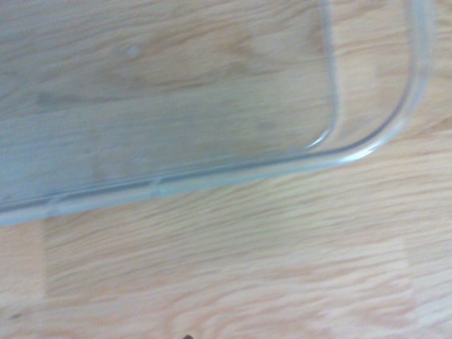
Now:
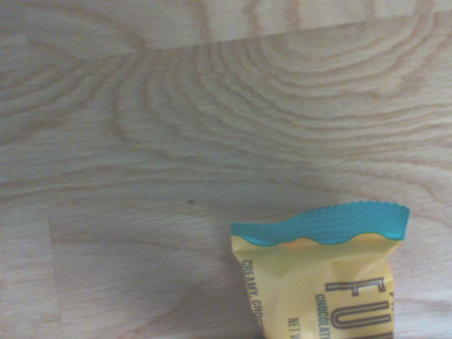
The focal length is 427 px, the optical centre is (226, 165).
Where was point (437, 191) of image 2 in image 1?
out of view
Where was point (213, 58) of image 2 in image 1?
out of view
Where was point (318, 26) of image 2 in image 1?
out of view
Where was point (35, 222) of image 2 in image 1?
[360, 69]
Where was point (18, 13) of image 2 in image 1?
out of view
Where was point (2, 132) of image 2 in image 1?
[335, 15]
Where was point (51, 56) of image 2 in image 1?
out of view
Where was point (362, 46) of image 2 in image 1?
out of view
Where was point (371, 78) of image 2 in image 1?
out of view
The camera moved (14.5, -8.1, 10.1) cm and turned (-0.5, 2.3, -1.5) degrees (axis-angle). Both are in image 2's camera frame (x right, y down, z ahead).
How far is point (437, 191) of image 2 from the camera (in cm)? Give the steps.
In image 1: out of view, so can't triangulate
Estimated depth ≈ 17.2 cm
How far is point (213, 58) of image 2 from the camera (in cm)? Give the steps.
In image 1: out of view, so can't triangulate
Estimated depth ≈ 17.3 cm
